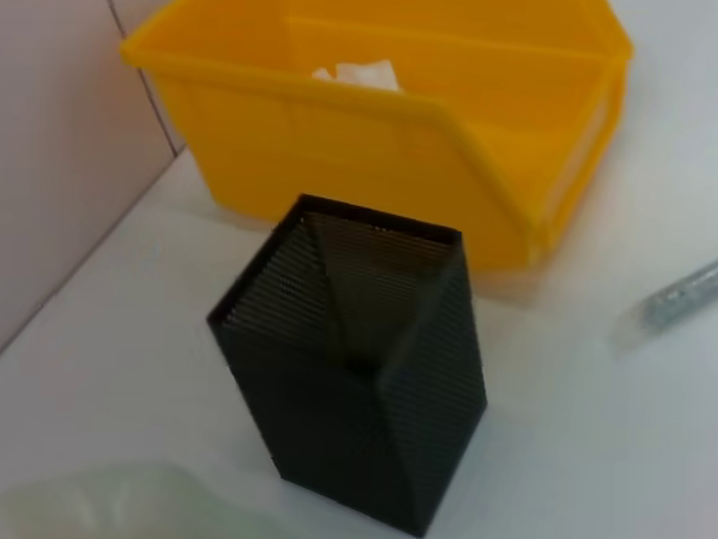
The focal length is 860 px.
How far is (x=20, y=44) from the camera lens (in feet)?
1.402

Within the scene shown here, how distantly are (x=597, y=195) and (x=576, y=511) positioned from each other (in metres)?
0.183

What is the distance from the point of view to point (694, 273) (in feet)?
1.325

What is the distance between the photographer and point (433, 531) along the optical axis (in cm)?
35.1

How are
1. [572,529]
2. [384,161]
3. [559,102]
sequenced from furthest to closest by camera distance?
1. [559,102]
2. [384,161]
3. [572,529]

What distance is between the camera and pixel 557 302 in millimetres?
420

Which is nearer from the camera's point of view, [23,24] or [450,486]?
[450,486]

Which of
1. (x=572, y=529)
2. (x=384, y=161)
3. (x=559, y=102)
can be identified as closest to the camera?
(x=572, y=529)

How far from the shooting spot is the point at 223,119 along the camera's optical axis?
429mm

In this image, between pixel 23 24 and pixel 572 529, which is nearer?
pixel 572 529

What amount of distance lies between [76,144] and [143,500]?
221 millimetres

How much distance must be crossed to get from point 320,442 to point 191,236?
0.209 m

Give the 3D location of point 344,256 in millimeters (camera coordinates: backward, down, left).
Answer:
(-352, -6, 6)

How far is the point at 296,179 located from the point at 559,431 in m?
0.178

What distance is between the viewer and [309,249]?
1.154 feet

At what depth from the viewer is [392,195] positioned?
411 millimetres

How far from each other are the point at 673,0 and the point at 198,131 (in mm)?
328

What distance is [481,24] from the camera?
46.2 cm

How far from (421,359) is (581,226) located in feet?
0.605

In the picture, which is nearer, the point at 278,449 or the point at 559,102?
the point at 278,449

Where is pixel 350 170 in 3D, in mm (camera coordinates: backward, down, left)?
(-412, -48, 4)

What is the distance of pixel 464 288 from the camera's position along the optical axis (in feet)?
1.050

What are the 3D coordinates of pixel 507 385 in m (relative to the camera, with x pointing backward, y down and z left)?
(-0.392, 0.052, -0.066)
